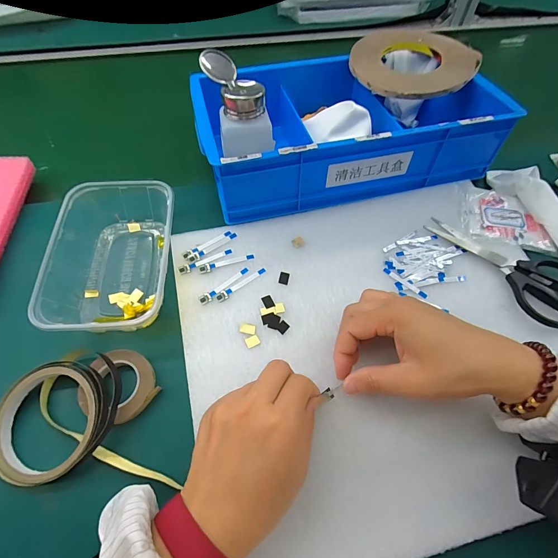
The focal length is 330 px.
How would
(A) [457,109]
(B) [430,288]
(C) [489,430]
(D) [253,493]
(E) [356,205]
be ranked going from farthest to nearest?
(A) [457,109] > (E) [356,205] > (B) [430,288] > (C) [489,430] > (D) [253,493]

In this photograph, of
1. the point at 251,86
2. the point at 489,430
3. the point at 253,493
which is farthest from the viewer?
the point at 251,86

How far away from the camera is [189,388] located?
0.286 meters

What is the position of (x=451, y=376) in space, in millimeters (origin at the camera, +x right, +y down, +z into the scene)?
(121, 68, 229)

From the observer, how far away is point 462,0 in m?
0.669

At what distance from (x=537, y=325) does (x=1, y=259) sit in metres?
0.566

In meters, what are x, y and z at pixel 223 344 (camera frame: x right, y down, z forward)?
(-0.053, 0.062, 0.307)

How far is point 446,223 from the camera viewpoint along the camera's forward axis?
15.04 inches

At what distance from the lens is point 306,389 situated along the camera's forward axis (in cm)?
24.3

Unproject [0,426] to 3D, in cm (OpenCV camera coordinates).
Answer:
(-23.3, 12.3, 26.9)

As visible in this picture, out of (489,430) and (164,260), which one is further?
(164,260)

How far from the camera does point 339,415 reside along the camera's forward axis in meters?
0.274

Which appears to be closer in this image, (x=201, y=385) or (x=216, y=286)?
(x=201, y=385)

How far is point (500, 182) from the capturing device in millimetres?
408

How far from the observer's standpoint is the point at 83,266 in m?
0.351

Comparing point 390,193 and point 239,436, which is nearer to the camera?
point 239,436

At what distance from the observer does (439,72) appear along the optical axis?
426 mm

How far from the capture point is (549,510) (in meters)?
0.199

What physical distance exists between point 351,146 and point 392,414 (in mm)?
262

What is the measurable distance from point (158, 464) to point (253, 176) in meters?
0.279

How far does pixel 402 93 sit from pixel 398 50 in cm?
12.2

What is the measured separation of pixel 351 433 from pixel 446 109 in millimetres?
458

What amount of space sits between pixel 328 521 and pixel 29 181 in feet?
1.627
